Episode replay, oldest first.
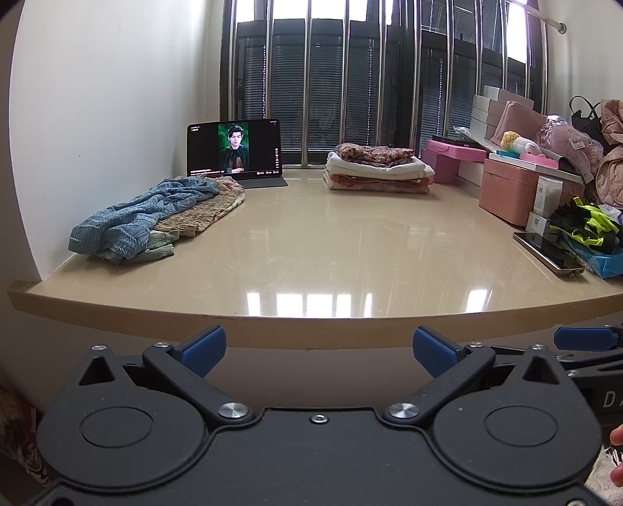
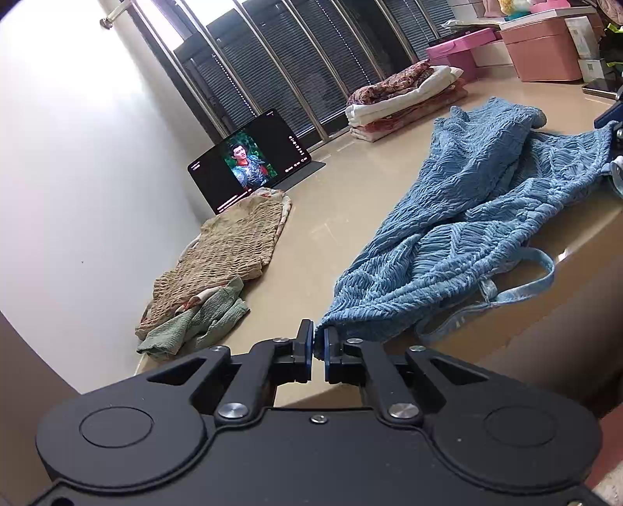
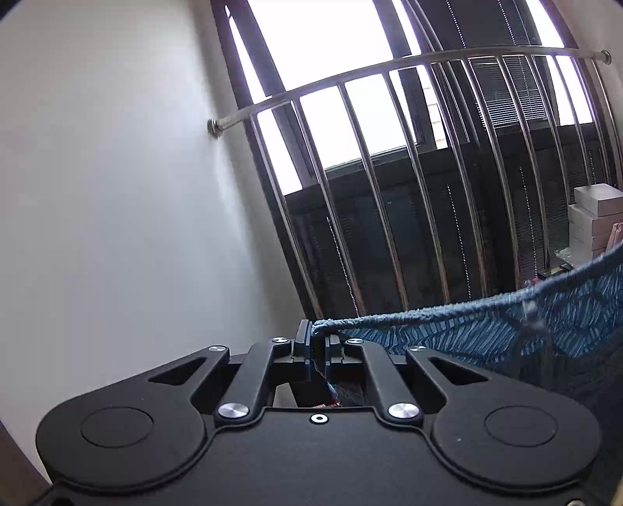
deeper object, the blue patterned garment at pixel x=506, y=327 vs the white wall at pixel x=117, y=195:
white wall
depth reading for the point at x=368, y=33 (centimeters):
94.9
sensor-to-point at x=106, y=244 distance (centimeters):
33.8
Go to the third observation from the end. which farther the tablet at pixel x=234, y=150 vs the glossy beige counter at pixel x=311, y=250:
tablet
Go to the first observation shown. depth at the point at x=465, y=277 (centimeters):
34.7
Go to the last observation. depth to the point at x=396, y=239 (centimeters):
83.6
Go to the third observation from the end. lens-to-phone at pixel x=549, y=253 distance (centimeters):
39.0
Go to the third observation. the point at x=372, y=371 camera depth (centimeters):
7.9
